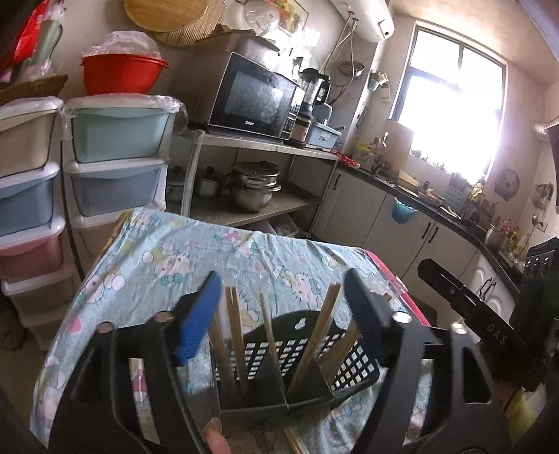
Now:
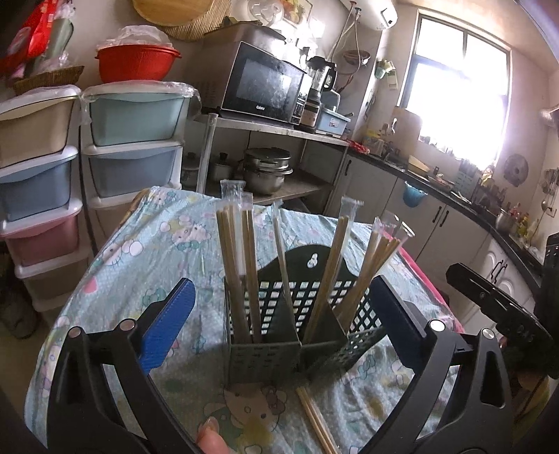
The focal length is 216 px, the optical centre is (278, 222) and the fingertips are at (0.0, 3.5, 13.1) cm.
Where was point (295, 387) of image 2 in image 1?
[283, 428]
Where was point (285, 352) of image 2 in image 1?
[272, 411]
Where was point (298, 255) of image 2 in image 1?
[285, 320]
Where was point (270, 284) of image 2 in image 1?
[256, 344]
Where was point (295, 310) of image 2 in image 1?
[281, 361]
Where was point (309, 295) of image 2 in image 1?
[296, 349]
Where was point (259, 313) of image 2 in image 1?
[245, 366]
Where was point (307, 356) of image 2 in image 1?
[294, 407]
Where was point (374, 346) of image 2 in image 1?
[360, 392]
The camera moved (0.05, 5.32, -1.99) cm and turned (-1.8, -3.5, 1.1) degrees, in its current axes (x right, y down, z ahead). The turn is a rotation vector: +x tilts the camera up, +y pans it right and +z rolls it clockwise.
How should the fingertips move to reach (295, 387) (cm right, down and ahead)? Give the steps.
Match in image 1: (283, 428)
Lens distortion: too large to triangulate
Depth ≈ 20.9 cm
Right of the camera ≈ 2.1 cm
Down from the camera ≈ 20.3 cm
Offset = (right, down, depth) − fingertips = (2.1, 20.3, 20.9) − (0.0, 3.5, 13.1) = (2.1, 16.8, 7.8) cm
If I closed now, would that point be between the fingertips? no
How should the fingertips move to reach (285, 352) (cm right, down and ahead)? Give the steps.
Match in image 1: (272, 411)
Lens distortion: too large to triangulate
Depth ≈ 16.7 cm
Right of the camera ≈ 0.6 cm
Down from the camera ≈ 11.5 cm
Offset = (right, down, depth) − fingertips = (0.6, 11.5, 16.7) − (0.0, 3.5, 13.1) = (0.6, 8.0, 3.6) cm
If I closed now, would that point be between the fingertips? no
